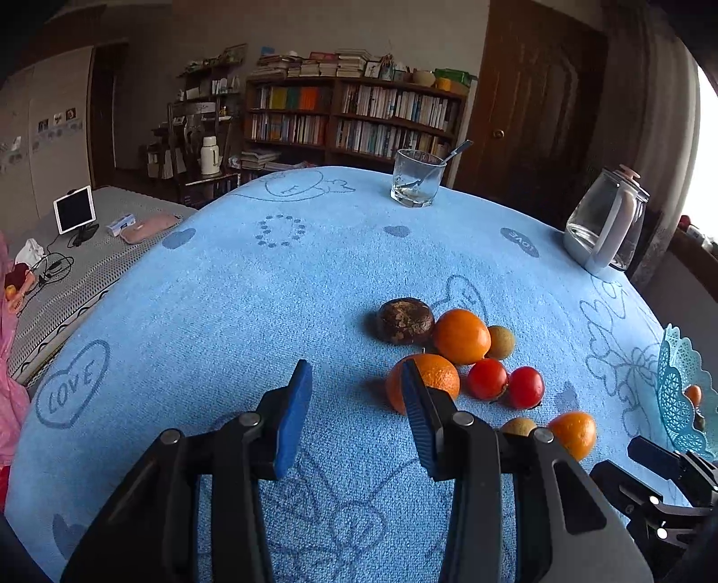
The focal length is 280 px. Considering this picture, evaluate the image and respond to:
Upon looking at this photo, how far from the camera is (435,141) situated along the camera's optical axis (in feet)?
4.713

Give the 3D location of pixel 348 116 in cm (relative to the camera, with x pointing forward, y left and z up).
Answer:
(153.5, 4.9, 117.3)

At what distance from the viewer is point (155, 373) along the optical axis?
128mm

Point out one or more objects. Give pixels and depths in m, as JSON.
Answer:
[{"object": "blue tablecloth", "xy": [225, 292], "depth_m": 0.190}]

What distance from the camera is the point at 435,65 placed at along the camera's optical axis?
3.961 feet

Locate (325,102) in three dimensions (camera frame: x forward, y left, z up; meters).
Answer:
(1.546, 0.212, 1.329)

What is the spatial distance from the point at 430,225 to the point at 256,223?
0.689 ft

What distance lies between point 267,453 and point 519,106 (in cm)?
199.7

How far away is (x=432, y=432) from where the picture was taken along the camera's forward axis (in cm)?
7.2

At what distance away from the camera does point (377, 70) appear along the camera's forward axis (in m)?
1.296

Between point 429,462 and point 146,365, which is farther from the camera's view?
point 146,365

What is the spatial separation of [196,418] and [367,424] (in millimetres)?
93

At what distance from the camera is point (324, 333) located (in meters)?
0.182

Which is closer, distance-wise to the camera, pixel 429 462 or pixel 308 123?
pixel 429 462

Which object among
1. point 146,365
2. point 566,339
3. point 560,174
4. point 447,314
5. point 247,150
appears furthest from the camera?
point 247,150

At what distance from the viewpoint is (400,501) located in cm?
10.7

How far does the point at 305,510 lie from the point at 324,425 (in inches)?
1.90

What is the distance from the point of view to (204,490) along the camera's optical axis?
9.0 centimetres
